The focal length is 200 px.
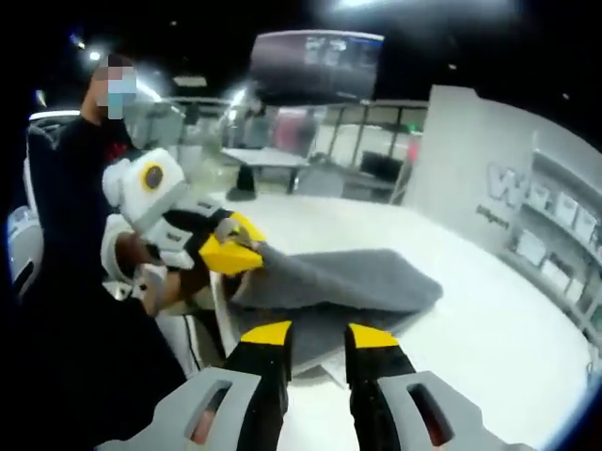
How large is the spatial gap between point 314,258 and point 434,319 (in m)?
0.24

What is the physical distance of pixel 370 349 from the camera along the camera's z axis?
0.241 feet

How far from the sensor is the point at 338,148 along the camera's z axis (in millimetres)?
4687

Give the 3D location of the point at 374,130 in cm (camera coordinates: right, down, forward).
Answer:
(132.8, -224.8, 379.2)

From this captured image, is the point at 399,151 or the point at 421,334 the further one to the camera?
the point at 399,151

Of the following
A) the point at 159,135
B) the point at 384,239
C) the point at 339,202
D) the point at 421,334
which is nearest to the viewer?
the point at 421,334

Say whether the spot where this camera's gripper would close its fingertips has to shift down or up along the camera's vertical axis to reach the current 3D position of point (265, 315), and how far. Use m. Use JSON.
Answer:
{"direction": "down", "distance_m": 0.042}

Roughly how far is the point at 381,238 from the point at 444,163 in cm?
259.9

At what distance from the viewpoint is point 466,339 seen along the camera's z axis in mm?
230

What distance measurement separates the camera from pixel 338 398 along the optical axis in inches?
5.61

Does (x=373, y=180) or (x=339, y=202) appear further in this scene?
(x=373, y=180)

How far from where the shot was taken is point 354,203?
89.6cm

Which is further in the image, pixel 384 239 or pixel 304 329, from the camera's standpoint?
pixel 384 239

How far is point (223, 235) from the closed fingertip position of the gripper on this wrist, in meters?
0.10

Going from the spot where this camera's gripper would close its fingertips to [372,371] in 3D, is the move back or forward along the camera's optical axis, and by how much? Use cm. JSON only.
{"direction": "back", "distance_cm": 6.7}

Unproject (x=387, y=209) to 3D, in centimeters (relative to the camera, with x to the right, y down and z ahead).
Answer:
(37.0, -11.8, 95.9)

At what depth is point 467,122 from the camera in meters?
1.85

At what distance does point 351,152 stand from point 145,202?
15.594ft

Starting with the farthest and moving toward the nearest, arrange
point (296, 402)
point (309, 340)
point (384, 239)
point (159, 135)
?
point (159, 135)
point (384, 239)
point (309, 340)
point (296, 402)

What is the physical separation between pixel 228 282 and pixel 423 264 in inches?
18.29

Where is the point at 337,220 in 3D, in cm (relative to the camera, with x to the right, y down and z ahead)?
(7.3, -4.0, 62.2)

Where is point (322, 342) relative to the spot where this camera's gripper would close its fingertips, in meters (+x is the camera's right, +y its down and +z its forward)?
(-0.002, 0.062, 0.064)

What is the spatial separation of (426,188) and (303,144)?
99.08 inches

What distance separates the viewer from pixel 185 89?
9.975 feet

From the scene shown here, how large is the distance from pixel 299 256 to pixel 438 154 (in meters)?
2.95

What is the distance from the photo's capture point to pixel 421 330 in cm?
24.9

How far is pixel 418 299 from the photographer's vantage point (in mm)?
278
